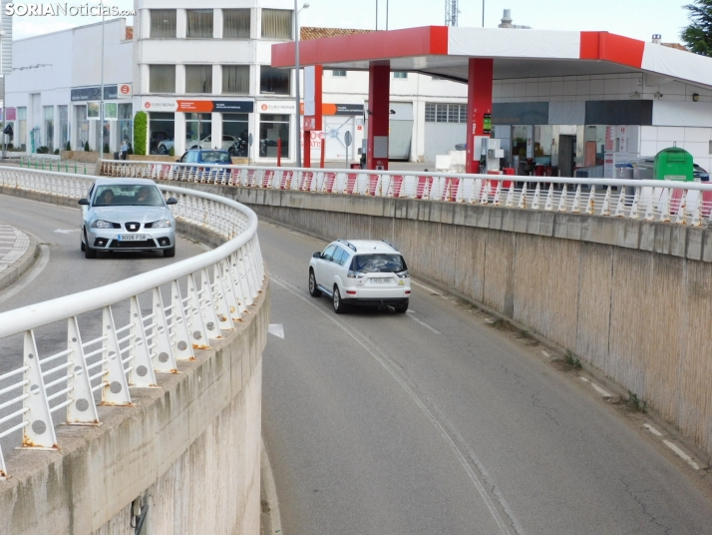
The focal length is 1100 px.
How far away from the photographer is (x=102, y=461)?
571 cm

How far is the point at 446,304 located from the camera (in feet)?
94.0

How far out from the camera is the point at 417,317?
26.7 metres

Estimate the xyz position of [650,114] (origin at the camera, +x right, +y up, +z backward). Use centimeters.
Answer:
(1003, 521, -3750)

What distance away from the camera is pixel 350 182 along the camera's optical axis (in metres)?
36.4

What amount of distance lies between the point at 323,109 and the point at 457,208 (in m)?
46.5

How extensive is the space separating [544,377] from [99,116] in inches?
2224

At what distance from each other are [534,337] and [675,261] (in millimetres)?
6555

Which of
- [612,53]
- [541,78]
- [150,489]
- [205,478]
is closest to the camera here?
[150,489]

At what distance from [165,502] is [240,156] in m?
66.2

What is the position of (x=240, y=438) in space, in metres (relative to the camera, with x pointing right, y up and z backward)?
(-1.07, -1.60, -10.28)

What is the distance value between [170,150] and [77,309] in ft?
221

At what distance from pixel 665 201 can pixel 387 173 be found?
14201 mm

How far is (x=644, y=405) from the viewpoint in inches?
815

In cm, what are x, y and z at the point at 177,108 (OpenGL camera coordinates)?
(-1168, 1038, -7188)

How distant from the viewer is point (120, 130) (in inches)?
3022

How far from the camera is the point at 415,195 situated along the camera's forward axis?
32625 millimetres

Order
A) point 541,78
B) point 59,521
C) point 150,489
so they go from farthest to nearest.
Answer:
1. point 541,78
2. point 150,489
3. point 59,521

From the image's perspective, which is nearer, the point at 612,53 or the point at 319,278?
the point at 319,278

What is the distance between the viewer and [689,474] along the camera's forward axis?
696 inches

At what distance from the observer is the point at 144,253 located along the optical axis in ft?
80.4

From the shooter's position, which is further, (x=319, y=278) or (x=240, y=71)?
(x=240, y=71)

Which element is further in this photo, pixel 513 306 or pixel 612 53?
pixel 612 53
